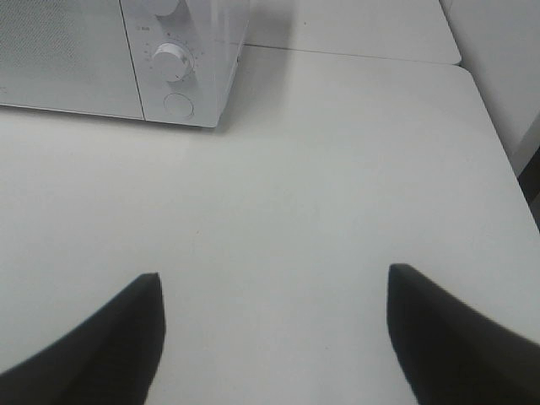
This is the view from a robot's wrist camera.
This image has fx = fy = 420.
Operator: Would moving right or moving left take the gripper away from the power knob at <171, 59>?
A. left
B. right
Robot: B.
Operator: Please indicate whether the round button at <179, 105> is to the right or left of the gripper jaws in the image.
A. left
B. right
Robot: A.
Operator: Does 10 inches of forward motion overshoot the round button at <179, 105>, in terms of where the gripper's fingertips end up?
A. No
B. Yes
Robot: A.
